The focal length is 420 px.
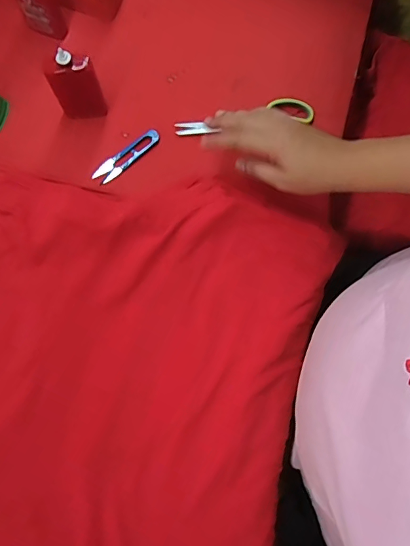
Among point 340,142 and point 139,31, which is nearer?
point 340,142

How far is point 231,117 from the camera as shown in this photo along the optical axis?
1.669ft

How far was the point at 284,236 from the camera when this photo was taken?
0.534m

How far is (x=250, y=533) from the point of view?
493 mm

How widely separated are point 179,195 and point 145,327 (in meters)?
0.173

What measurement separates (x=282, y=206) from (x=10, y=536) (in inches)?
18.75

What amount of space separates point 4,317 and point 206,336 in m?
0.234

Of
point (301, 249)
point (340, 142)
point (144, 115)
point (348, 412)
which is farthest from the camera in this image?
point (144, 115)

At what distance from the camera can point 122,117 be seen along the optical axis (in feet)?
1.948

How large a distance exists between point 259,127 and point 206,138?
65 millimetres

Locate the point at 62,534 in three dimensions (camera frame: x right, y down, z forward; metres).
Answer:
(-0.151, 0.277, 0.449)

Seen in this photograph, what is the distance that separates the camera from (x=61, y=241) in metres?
0.489

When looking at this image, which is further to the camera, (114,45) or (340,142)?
(114,45)

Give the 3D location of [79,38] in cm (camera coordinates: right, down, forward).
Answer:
(-18.0, -33.8, 61.0)

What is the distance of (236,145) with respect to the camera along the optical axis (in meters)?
0.481

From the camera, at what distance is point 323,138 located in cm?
47.5

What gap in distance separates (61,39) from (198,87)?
209 mm

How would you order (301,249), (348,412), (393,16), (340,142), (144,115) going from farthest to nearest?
1. (393,16)
2. (144,115)
3. (301,249)
4. (340,142)
5. (348,412)

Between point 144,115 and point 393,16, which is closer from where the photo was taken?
point 144,115

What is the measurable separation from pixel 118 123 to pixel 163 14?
190mm

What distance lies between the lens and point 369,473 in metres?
0.257

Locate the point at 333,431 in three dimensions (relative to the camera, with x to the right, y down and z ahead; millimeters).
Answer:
(98, 121, 324)

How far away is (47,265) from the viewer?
488mm
